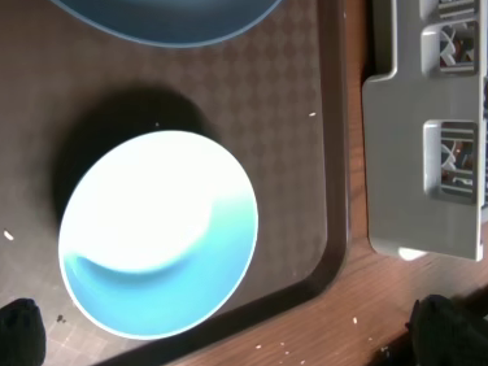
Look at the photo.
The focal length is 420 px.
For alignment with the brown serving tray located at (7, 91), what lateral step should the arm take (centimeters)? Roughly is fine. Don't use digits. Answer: Left: twelve centimetres.
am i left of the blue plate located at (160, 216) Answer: No.
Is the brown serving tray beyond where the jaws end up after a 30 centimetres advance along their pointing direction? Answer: No.
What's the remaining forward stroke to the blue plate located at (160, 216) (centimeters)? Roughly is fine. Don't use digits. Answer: Seventeen centimetres.
